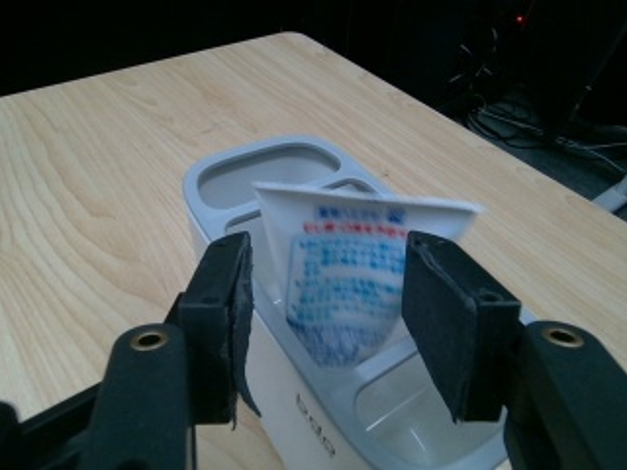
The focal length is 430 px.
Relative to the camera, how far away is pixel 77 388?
22.1 centimetres

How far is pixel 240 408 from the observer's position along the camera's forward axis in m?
0.224

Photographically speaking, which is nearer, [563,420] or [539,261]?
[563,420]

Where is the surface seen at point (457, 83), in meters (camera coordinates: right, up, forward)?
(0.585, 0.619, 1.760)

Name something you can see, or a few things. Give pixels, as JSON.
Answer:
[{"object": "tube", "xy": [347, 273]}]

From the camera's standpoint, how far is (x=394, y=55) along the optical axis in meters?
1.494

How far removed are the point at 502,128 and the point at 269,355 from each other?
1927 millimetres

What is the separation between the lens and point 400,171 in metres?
0.389

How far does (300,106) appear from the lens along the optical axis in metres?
0.451

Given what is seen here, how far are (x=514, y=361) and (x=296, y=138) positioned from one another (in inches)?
6.04

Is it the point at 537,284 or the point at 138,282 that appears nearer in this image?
the point at 138,282

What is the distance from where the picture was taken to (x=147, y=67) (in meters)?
0.481

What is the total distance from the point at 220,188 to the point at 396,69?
1.502 meters

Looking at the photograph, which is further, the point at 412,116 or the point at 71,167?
the point at 412,116

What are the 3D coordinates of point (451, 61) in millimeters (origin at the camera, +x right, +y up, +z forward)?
(531, 669, 1663)

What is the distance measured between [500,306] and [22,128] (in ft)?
1.448

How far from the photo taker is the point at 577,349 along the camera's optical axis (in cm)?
6.5

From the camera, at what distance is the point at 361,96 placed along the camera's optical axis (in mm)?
480
